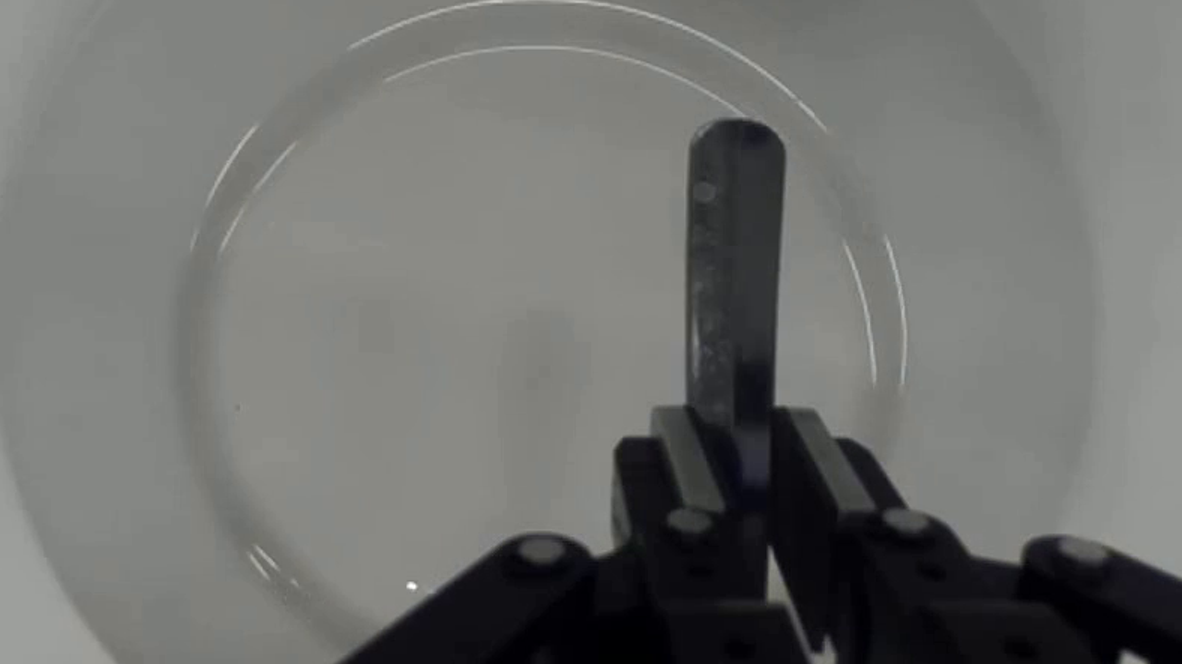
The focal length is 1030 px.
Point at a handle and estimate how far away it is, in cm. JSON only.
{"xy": [735, 251], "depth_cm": 16.4}
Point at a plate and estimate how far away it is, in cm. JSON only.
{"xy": [432, 191], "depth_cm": 24.6}
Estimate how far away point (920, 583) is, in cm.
11.3
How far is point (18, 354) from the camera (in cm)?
24.3
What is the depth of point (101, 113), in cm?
22.7
